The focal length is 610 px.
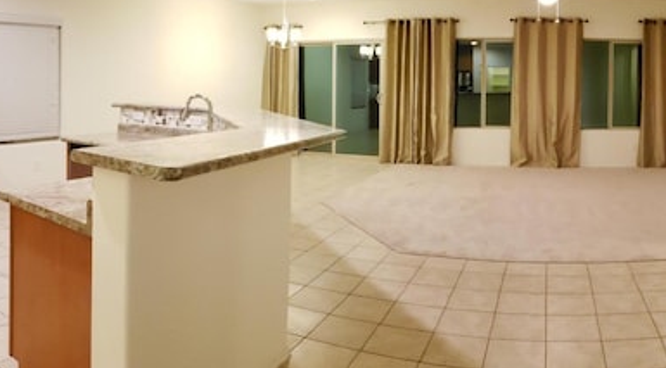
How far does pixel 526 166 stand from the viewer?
9533 millimetres

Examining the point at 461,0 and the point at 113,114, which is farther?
the point at 461,0

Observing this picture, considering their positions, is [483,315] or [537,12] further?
[537,12]

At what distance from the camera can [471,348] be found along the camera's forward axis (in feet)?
10.3

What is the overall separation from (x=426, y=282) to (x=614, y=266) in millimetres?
1455

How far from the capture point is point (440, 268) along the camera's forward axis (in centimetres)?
443

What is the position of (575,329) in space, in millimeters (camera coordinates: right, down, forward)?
(1276, 766, 3433)

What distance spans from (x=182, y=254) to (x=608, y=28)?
29.8 feet

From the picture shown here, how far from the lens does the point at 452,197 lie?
275 inches

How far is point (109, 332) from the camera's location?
185cm

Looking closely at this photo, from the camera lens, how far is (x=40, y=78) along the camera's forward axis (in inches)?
257

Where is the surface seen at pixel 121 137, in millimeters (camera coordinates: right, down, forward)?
(-1779, -392, 5005)

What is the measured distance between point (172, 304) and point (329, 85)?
8.75 metres

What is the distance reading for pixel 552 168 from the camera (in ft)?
30.9

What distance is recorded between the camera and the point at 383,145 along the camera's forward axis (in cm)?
987

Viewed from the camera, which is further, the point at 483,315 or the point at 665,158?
the point at 665,158

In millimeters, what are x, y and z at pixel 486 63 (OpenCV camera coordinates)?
(2418, -1930, 9857)

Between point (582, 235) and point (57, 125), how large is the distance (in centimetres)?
555

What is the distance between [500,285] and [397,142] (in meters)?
5.86

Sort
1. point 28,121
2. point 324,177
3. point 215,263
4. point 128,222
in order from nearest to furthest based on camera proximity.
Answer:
point 128,222 → point 215,263 → point 28,121 → point 324,177

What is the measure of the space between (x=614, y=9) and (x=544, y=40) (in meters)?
1.11

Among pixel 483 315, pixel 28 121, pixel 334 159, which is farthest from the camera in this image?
pixel 334 159

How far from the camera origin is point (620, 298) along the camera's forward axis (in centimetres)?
393
